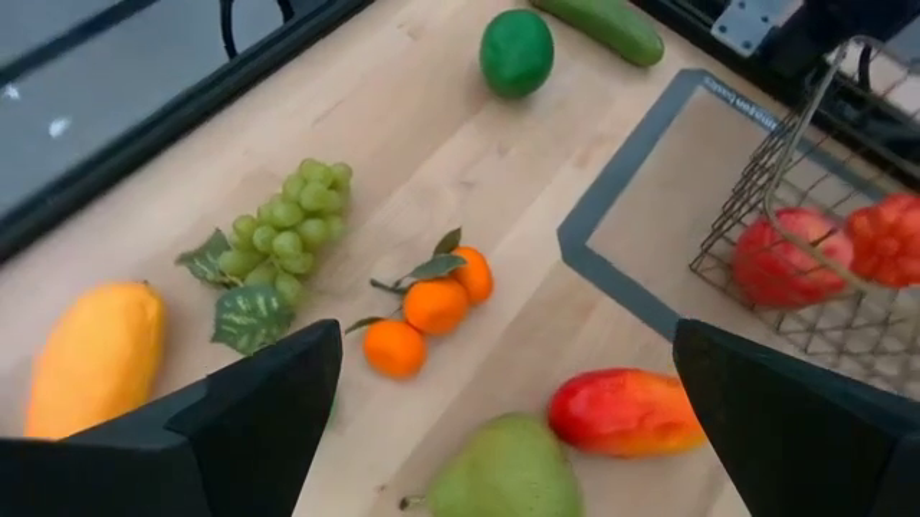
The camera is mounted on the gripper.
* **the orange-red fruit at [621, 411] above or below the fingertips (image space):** below
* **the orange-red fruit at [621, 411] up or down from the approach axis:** down
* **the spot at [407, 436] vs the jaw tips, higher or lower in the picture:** lower
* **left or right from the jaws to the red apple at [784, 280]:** right
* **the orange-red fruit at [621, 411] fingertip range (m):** 0.217
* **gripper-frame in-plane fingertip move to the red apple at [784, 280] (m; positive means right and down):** [0.233, 0.077]
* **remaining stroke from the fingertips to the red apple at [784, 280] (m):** 0.230
